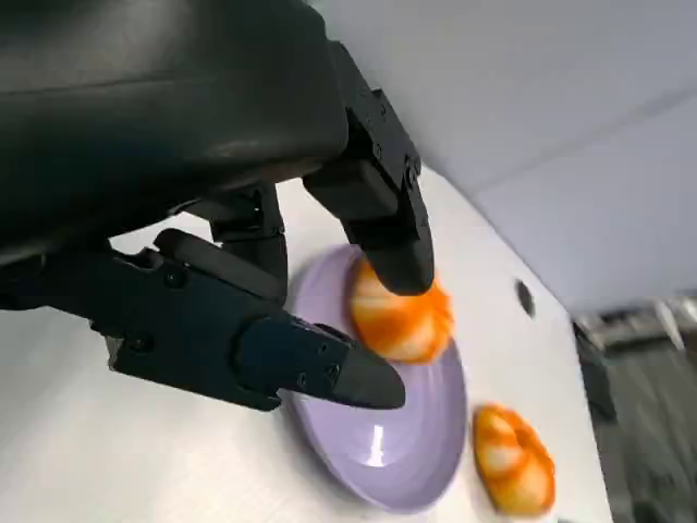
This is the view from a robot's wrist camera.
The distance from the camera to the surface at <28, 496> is 0.170 meters.
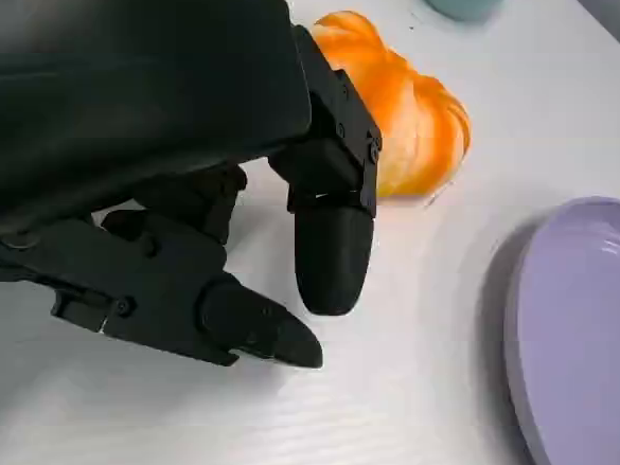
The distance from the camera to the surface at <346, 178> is 0.125 meters.
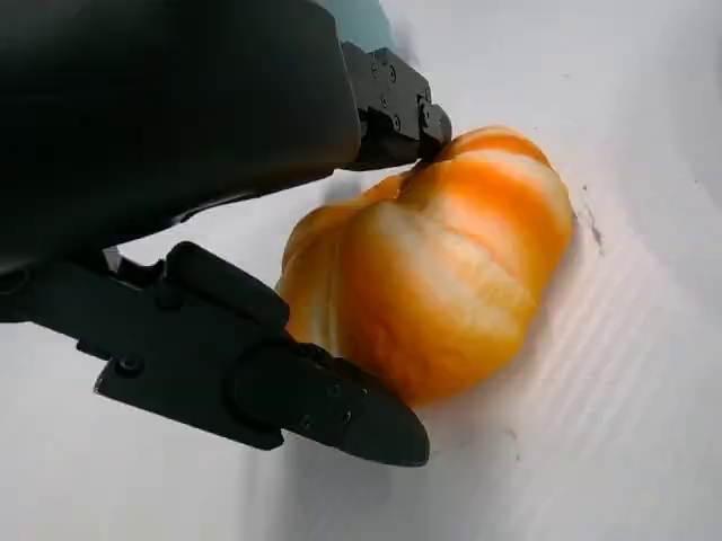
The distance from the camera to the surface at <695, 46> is 0.158 meters.
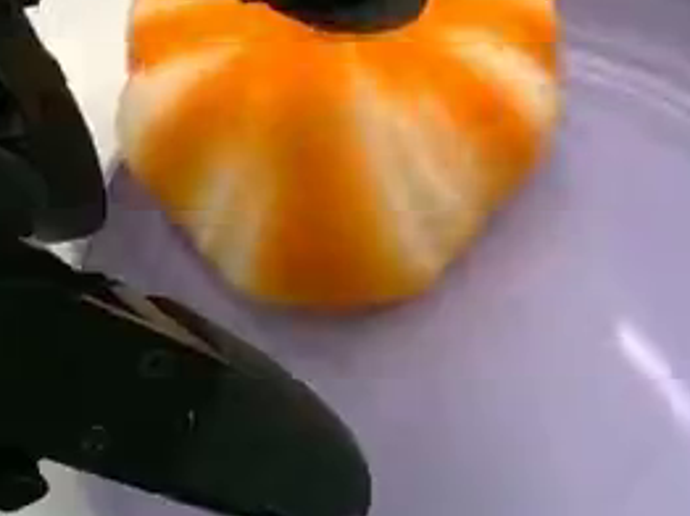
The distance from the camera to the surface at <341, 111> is 0.218 meters.
